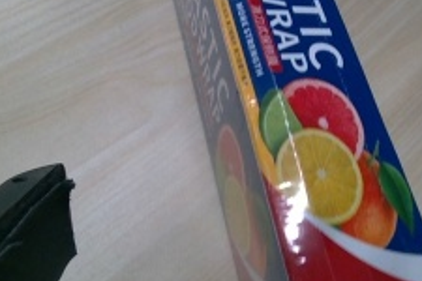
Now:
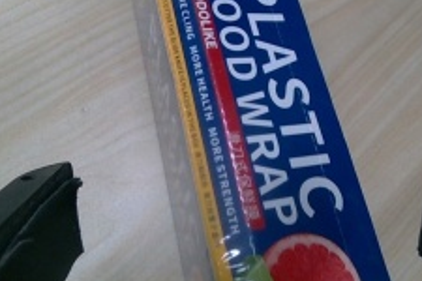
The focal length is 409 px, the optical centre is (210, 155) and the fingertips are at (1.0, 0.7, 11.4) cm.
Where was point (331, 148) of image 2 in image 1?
[332, 26]
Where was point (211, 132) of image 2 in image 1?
[238, 6]
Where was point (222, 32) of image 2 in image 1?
out of view
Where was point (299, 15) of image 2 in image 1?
out of view
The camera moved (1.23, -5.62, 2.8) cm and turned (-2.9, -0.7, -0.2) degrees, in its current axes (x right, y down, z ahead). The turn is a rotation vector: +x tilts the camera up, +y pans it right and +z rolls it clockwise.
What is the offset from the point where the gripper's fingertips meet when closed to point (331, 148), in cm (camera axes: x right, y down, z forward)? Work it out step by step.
In image 1: (332, 26)
Lens distortion: small
Without the rotation = (332, 26) rotated by (2.9, 0.7, 0.2) degrees = (340, 3)
Disparity in y = 3 − 148 = -145 px
Pixels from centre = 3 − 155 = -152 px
Depth = (focal length × move down − pixels from centre × move ahead) / disparity = (409 × (-5.62) − (-152) × 2.8) / (-145) = (-2298.58 − (-425.6)) / (-145) = -1872.98 / (-145) = 12.9 cm
Right of the camera = (x − centre x) × depth / focal length = (331 − 210) × 12.9 / 409 = 3.8 cm
Down from the camera = (y − centre y) × depth / focal length = (148 − 155) × 12.9 / 409 = -0.2 cm
From the fingertips = (right, down, depth) − fingertips = (3.8, -0.2, 12.9) − (1.0, 0.7, 11.4) = (2.8, -0.9, 1.5) cm
Would the fingertips close on that exact spot? no
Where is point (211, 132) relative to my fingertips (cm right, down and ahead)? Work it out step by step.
In image 1: (238, 6)
Lens distortion: small
Without the rotation = (238, 6) rotated by (2.9, 0.7, 0.2) degrees = (244, -18)
Disparity in y = -18 − 132 = -150 px
Pixels from centre = -18 − 155 = -173 px
Depth = (focal length × move down − pixels from centre × move ahead) / disparity = (409 × (-5.62) − (-173) × 2.8) / (-150) = (-2298.58 − (-484.4)) / (-150) = -1814.18 / (-150) = 12.1 cm
Right of the camera = (x − centre x) × depth / focal length = (211 − 210) × 12.1 / 409 = 0.0 cm
Down from the camera = (y − centre y) × depth / focal length = (132 − 155) × 12.1 / 409 = -0.7 cm
From the fingertips = (right, down, depth) − fingertips = (0.0, -0.7, 12.1) − (1.0, 0.7, 11.4) = (-1.0, -1.4, 0.7) cm
Would the fingertips close on that exact spot? maybe
